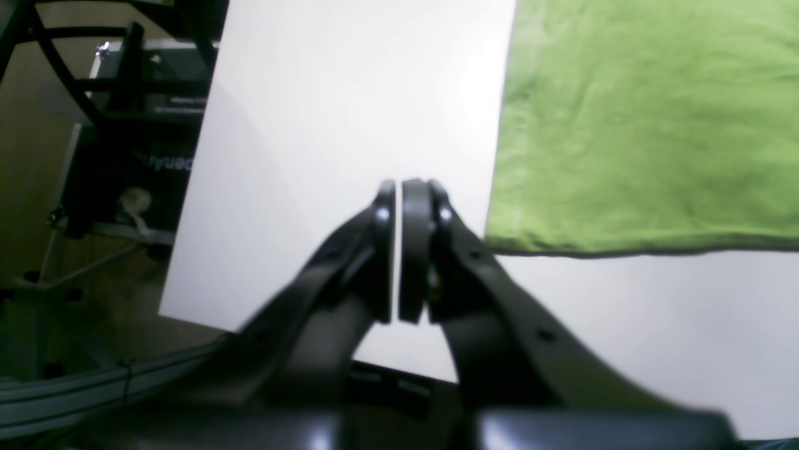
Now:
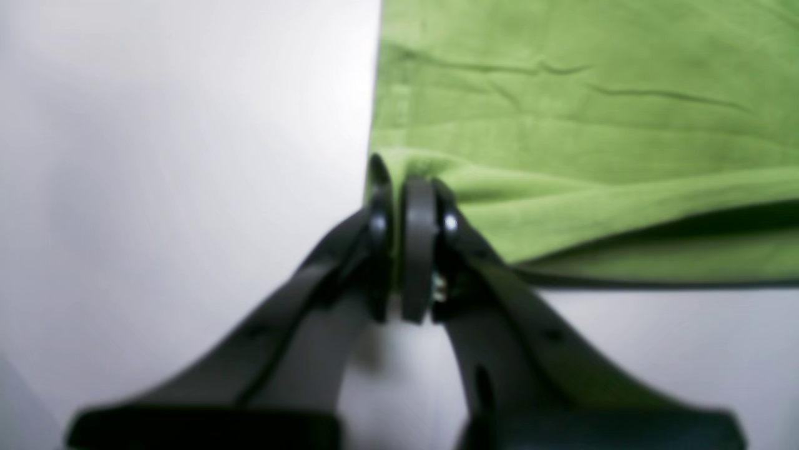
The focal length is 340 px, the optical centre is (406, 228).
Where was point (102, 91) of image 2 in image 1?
out of view
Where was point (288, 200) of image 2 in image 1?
[453, 26]
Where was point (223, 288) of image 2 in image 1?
[401, 83]
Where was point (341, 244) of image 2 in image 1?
on the gripper
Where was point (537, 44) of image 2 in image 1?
out of view
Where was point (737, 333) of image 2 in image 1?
out of view
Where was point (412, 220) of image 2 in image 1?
moved
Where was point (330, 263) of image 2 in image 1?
on the gripper
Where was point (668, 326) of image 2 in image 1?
out of view
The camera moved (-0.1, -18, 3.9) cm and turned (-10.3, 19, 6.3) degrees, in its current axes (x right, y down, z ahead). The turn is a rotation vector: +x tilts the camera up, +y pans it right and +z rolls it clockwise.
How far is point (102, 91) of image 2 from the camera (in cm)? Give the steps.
Same point in image 1: out of view, so can't triangulate
Estimated depth ≈ 17.5 cm
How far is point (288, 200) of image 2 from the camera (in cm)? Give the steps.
Same point in image 1: (453, 26)
Lens distortion: small
With the camera's turn undone = (453, 26) rotated by (10.3, -19, -6.3) degrees = (307, -72)
Disparity in y = -72 − 200 = -272 px
Pixels from centre = -72 − 228 = -300 px
Depth = (focal length × move down − pixels from centre × move ahead) ÷ disparity = (340 × (-18) − (-300) × 3.9) ÷ (-272) = (-6120 − (-1170)) ÷ (-272) = -4950 ÷ (-272) = 18.2 cm
